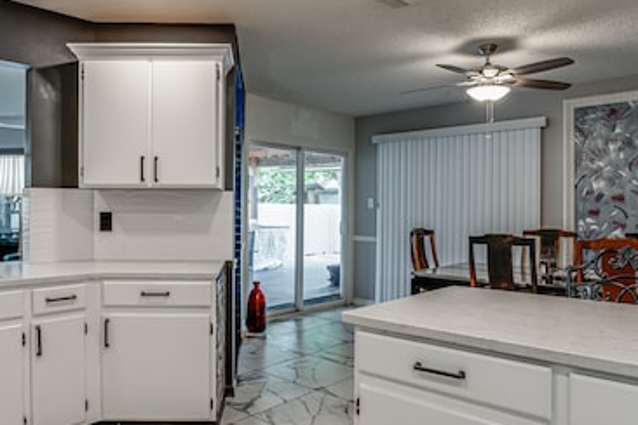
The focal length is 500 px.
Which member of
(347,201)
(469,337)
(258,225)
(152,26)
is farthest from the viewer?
(347,201)

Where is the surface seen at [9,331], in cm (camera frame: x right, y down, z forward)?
(-147, 57, 226)

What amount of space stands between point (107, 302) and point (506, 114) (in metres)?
4.37

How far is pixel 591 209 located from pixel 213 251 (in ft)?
11.9

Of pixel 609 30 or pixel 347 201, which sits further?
pixel 347 201

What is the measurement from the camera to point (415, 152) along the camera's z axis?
5.97m

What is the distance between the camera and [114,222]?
3.12 metres

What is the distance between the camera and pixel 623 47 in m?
3.90

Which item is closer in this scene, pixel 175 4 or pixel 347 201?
pixel 175 4

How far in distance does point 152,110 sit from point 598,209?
410 cm

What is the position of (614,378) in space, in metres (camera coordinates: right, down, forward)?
(0.69, 0.39, 1.26)

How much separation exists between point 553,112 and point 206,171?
12.2ft

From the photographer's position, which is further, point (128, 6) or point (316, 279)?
point (316, 279)

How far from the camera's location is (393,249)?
6190mm

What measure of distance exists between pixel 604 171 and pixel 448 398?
163 inches

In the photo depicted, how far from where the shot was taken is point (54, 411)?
2.42 m

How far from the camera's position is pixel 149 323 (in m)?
2.61

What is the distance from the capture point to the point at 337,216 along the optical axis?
256 inches

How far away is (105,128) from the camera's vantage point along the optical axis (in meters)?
2.88

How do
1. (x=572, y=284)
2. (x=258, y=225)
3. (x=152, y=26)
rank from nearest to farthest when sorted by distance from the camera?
(x=572, y=284) < (x=152, y=26) < (x=258, y=225)

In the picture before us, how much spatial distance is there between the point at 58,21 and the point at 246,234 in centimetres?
270

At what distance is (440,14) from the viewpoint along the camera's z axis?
3.15 metres

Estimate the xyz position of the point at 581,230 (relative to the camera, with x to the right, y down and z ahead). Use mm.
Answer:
(2441, 173, 4979)
